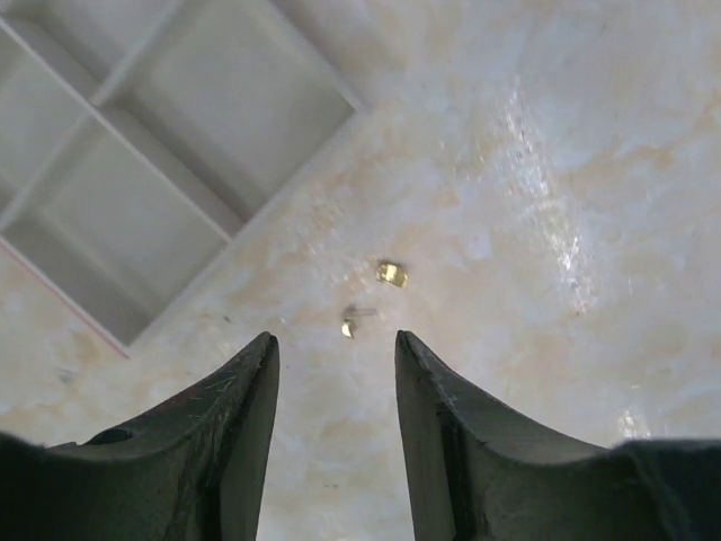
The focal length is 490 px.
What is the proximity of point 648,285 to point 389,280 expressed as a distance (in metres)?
0.12

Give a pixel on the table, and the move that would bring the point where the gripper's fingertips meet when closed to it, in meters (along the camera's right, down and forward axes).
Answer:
[604,225], offset (0.118, -0.042, 0.074)

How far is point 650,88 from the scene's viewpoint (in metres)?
0.20

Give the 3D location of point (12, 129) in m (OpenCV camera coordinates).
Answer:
(-0.171, -0.070, 0.234)

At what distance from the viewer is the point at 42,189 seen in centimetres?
23.2

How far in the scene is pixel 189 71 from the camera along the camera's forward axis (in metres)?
0.22

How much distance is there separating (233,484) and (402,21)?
0.19 metres

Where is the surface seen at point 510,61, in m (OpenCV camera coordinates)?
(0.063, -0.088, 0.205)

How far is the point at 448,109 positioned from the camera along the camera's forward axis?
0.700ft

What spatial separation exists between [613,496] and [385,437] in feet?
0.81

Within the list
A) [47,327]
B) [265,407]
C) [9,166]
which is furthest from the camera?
[47,327]

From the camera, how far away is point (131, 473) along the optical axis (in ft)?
0.14

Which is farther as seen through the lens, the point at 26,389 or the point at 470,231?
the point at 26,389

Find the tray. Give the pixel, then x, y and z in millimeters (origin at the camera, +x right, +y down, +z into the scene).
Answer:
[232, 113], at (-59, -72, 222)

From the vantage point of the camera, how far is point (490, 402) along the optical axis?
9.3cm

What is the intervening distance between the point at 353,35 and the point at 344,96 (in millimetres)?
26

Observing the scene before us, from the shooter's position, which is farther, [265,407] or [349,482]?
[349,482]

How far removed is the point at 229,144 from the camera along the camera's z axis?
227 millimetres

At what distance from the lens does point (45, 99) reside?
0.23 meters
